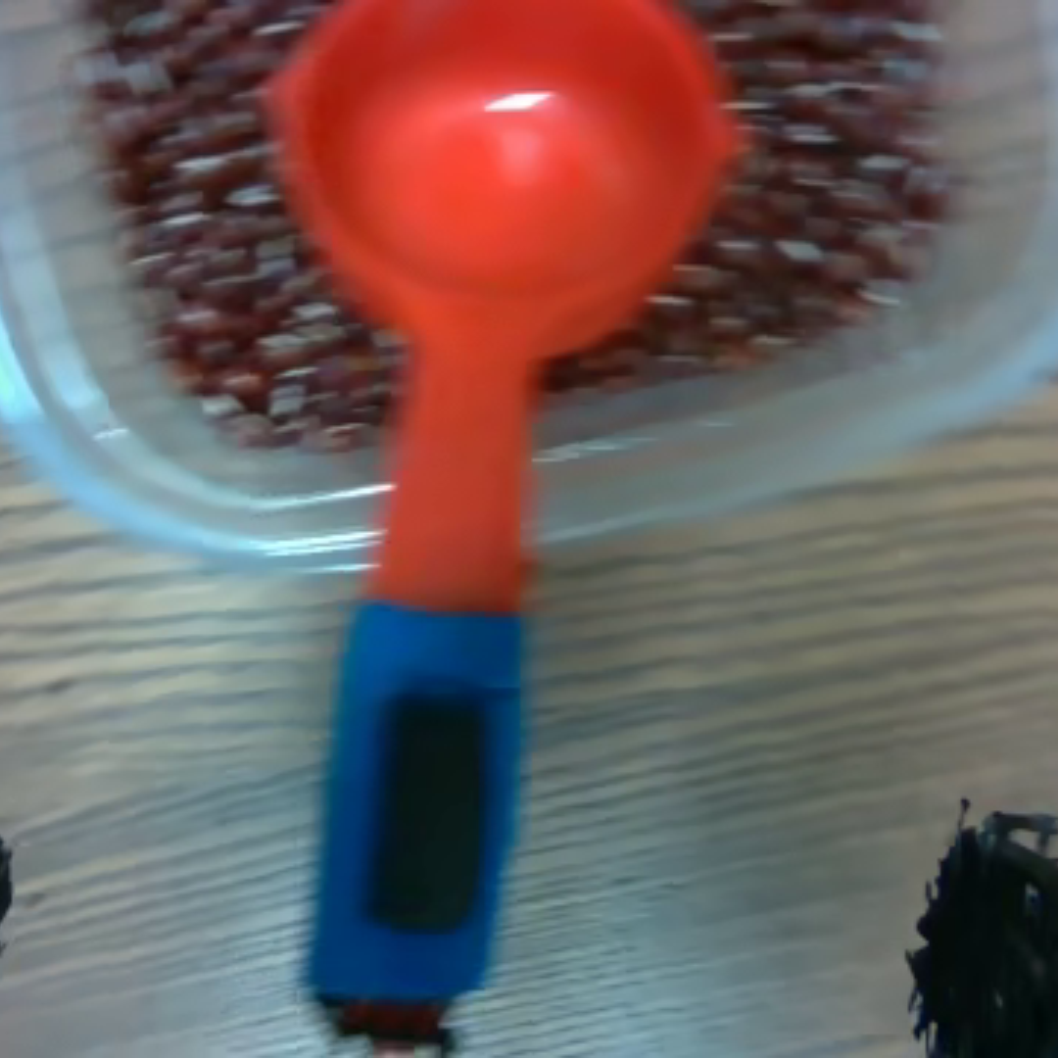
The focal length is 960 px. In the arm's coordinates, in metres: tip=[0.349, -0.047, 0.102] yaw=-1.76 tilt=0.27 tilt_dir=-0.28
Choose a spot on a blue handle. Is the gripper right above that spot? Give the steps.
Blue handle: pixel (430, 709)
Where the gripper would land: (472, 796)
Gap right in the image ~ -0.005 m
Gap up in the image ~ 0.009 m
Image right, in the arm's axes = (cos(yaw), sin(yaw)) = (cos(-1.76), sin(-1.76)) = (-0.188, -0.982)
Image up, in the arm's axes = (-sin(yaw), cos(yaw)) = (0.982, -0.188)
Move = gap right * image right + gap up * image up = -0.005 * (-0.188, -0.982) + 0.009 * (0.982, -0.188) = (0.010, 0.003) m
New position = tip + move = (0.349, -0.047) + (0.010, 0.003) = (0.359, -0.044) m
Length of the move = sqrt(0.010**2 + 0.003**2) = 0.010 m
Lined up (within 0.02 m)? 0.010 < 0.02, so yes
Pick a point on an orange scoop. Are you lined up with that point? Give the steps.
Orange scoop: pixel (506, 136)
Where the gripper would land: (472, 796)
Gap right in the image ~ 0.006 m
Gap up in the image ~ 0.089 m
Image right, in the arm's axes = (cos(yaw), sin(yaw)) = (cos(-1.76), sin(-1.76)) = (-0.188, -0.982)
Image up, in the arm's axes = (-sin(yaw), cos(yaw)) = (0.982, -0.188)
Move = gap right * image right + gap up * image up = 0.006 * (-0.188, -0.982) + 0.089 * (0.982, -0.188) = (0.086, -0.023) m
New position = tip + move = (0.349, -0.047) + (0.086, -0.023) = (0.435, -0.070) m
Length of the move = sqrt(0.086**2 + (-0.023)**2) = 0.089 m
Lined up (within 0.02 m)? 0.089 >= 0.02, so no
